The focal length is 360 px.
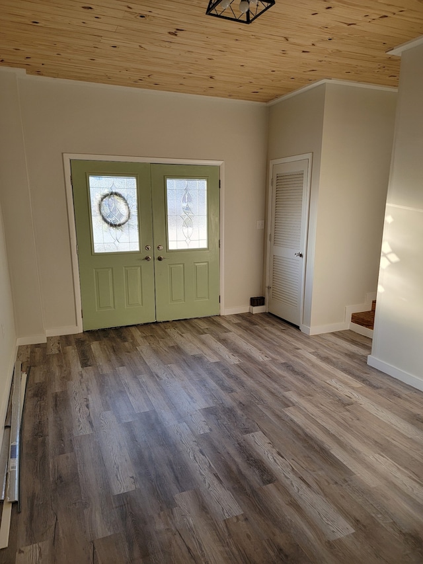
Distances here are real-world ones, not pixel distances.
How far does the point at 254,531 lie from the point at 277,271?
11.6 feet

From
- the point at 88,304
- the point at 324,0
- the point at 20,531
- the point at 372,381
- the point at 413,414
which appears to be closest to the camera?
the point at 20,531

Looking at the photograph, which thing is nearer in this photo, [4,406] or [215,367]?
[4,406]

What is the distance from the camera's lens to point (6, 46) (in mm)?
3000

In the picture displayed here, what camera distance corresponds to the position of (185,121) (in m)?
4.48

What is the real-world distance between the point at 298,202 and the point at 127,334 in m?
2.62

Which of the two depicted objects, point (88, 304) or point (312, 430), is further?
point (88, 304)

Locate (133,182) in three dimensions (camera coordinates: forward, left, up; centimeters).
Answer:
(438, 94, 120)

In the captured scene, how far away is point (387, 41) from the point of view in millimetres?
2887

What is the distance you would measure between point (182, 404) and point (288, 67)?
322 centimetres

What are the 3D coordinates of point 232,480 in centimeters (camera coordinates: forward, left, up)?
(210, -12, -114)

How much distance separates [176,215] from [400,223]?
261 cm

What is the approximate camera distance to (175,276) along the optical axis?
481 centimetres

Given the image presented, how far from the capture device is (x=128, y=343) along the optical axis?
4.17 m

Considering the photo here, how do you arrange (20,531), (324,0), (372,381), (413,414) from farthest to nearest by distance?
(372,381), (413,414), (324,0), (20,531)

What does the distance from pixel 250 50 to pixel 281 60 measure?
39 cm

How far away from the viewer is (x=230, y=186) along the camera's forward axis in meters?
4.89

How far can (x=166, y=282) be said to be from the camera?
477cm

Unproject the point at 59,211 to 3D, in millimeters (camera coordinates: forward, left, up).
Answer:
(4121, 1720, 799)

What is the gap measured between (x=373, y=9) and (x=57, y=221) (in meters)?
3.48

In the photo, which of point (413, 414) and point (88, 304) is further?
point (88, 304)

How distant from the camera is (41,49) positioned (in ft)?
10.0

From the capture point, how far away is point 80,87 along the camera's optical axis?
396 centimetres
